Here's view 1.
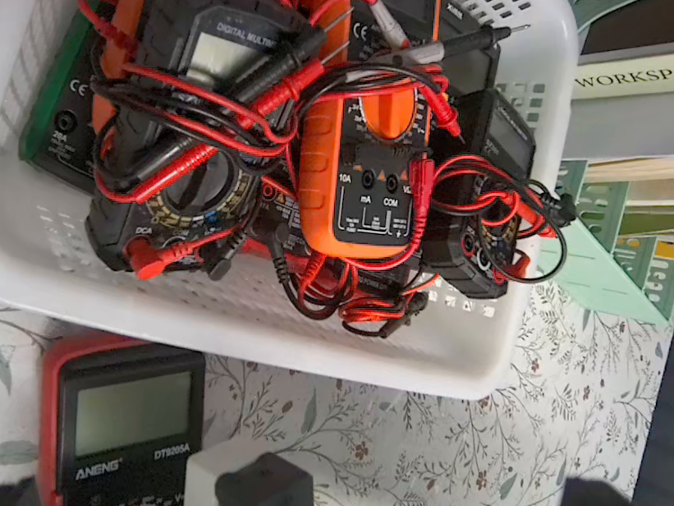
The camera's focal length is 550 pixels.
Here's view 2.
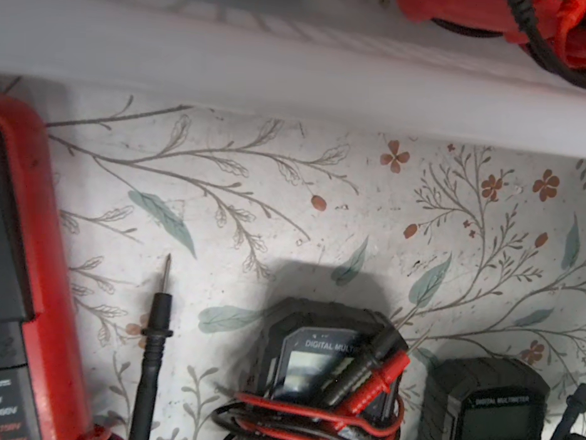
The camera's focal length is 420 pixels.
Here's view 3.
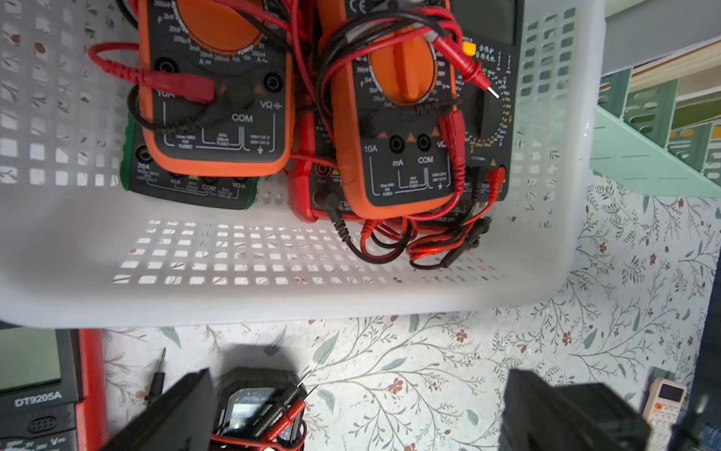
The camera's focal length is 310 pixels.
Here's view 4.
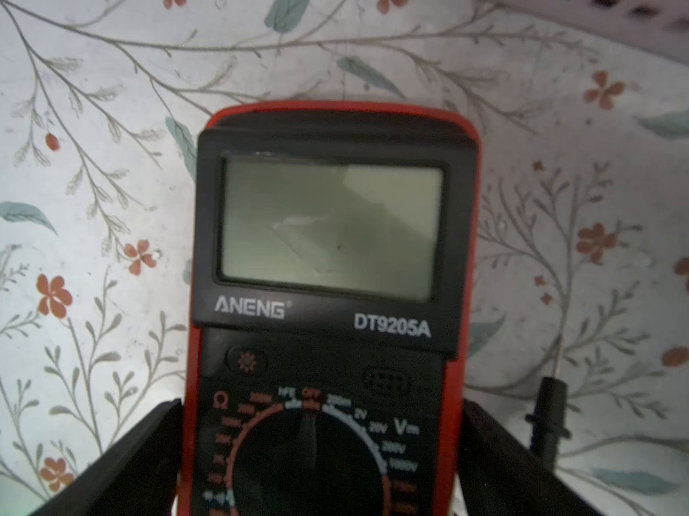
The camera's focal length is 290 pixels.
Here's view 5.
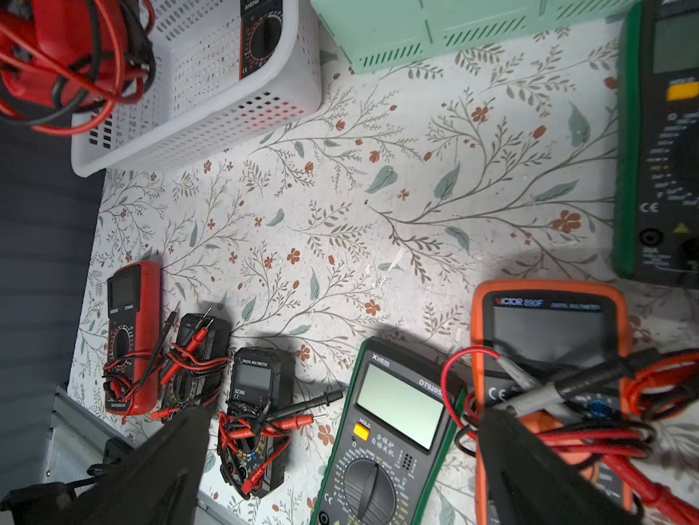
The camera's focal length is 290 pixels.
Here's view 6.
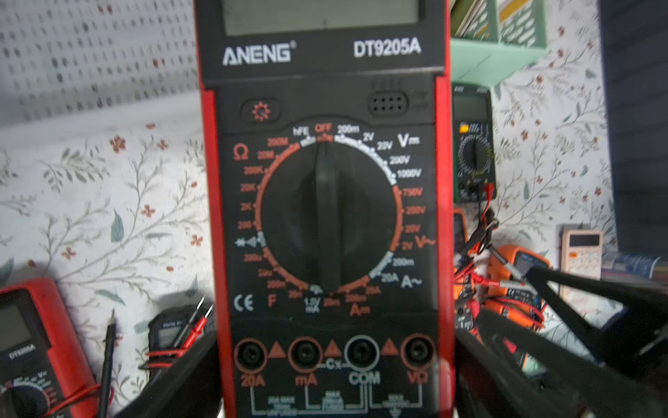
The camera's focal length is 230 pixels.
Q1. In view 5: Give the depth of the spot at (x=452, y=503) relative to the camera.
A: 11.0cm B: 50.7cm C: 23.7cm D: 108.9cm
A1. C

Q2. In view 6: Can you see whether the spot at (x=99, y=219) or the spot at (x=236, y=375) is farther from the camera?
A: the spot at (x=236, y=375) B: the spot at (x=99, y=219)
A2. B

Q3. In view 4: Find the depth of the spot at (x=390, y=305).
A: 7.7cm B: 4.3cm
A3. A

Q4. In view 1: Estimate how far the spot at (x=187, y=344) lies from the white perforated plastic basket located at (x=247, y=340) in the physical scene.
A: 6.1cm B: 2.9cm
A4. B

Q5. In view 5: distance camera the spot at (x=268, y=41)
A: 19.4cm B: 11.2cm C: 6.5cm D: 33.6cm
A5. D

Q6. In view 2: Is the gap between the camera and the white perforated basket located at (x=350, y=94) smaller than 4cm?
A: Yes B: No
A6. B

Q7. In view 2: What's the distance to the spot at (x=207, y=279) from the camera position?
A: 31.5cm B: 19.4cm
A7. B

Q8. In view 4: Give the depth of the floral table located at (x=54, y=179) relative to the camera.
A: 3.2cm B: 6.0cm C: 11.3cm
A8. C

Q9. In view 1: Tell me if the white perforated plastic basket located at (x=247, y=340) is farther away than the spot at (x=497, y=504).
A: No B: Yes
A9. A

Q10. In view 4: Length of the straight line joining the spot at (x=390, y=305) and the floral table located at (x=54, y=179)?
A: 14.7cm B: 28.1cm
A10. A

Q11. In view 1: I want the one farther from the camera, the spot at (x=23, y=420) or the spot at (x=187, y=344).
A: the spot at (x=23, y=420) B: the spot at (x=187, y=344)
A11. A

